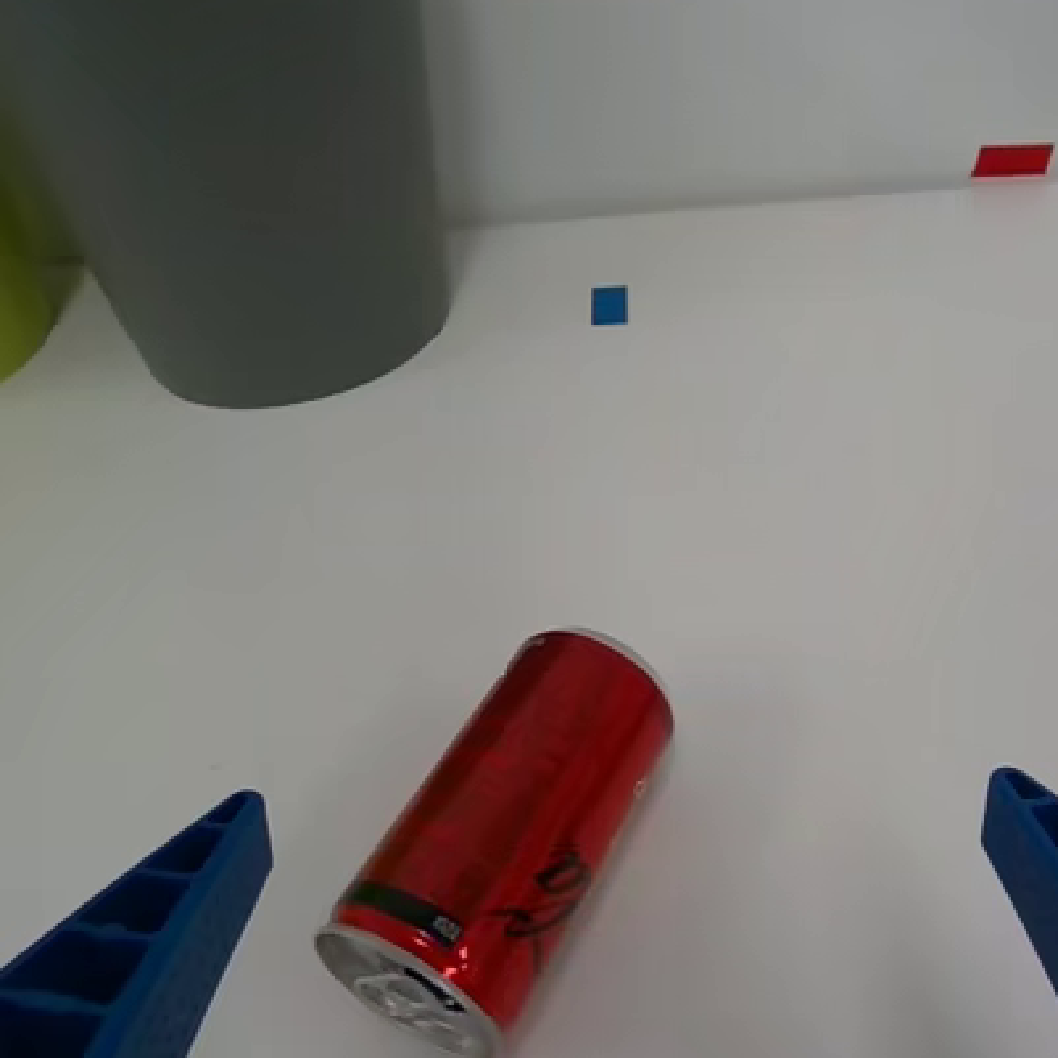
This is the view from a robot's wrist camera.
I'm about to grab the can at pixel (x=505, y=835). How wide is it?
around 52 millimeters

